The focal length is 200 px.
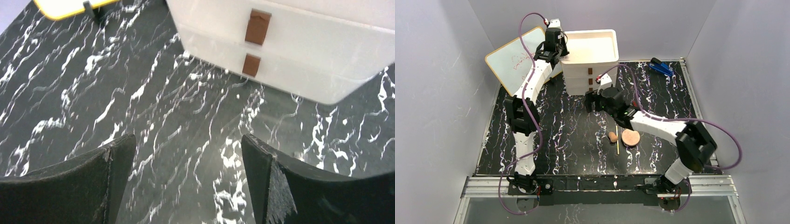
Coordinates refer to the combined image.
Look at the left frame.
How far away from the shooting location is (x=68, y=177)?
7.2cm

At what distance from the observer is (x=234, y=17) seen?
0.222 metres

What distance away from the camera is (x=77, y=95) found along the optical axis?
370 millimetres

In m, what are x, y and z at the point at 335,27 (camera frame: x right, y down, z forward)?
(0.125, -0.079, 0.182)

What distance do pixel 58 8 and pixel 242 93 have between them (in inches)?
15.77

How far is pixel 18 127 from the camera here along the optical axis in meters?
0.367

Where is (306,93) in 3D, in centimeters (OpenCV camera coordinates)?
(15.7, -3.0, 29.0)

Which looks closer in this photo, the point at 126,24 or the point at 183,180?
the point at 183,180

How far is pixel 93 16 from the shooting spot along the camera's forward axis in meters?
0.402

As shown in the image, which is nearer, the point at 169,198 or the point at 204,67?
the point at 169,198

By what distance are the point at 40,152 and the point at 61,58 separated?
18.6cm

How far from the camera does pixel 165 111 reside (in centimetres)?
33.3

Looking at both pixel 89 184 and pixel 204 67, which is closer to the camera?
pixel 89 184

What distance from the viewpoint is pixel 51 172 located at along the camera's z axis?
0.076 m

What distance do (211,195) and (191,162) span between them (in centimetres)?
5.4

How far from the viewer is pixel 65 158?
0.335m

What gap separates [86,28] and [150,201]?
0.370 meters
